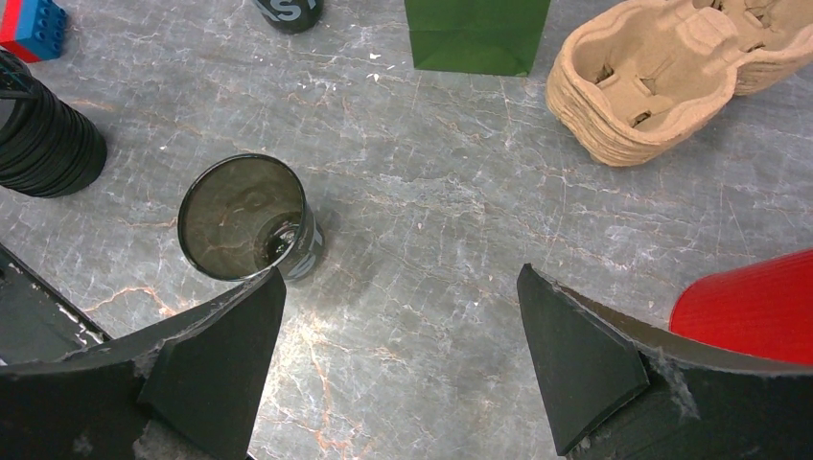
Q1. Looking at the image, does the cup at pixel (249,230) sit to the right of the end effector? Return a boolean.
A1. False

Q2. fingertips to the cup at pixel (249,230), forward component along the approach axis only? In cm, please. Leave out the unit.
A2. 12.7

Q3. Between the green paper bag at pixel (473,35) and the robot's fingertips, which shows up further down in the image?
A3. The robot's fingertips

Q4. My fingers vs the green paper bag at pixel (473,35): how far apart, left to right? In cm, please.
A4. 5.9 to the right

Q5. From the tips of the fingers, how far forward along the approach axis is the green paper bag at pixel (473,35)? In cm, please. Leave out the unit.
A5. 26.4

